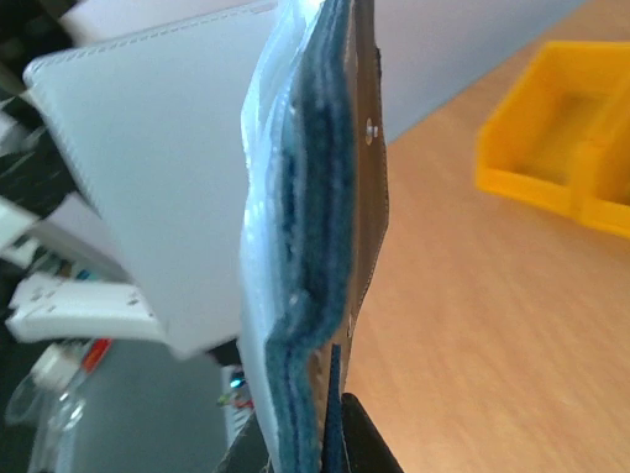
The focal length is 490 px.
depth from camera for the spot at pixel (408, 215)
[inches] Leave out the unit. 25.5
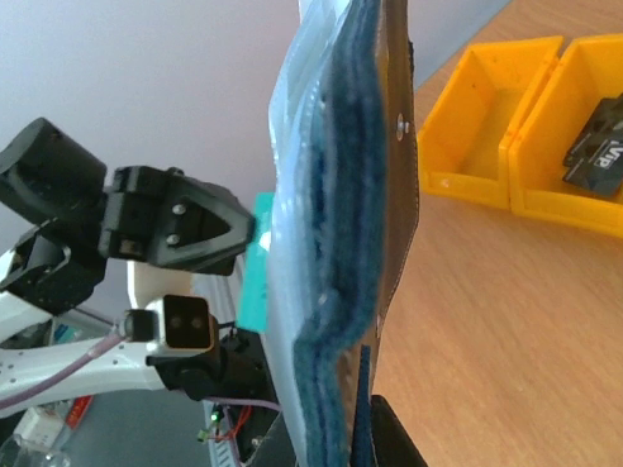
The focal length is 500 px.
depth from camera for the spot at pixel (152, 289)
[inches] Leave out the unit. 14.8
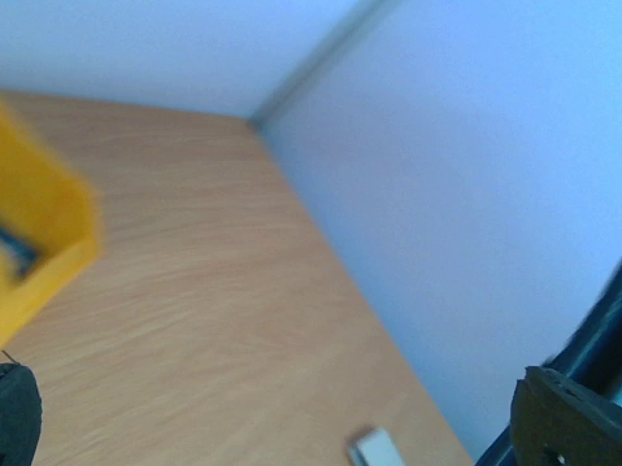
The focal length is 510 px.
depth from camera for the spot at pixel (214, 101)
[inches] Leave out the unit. 32.1
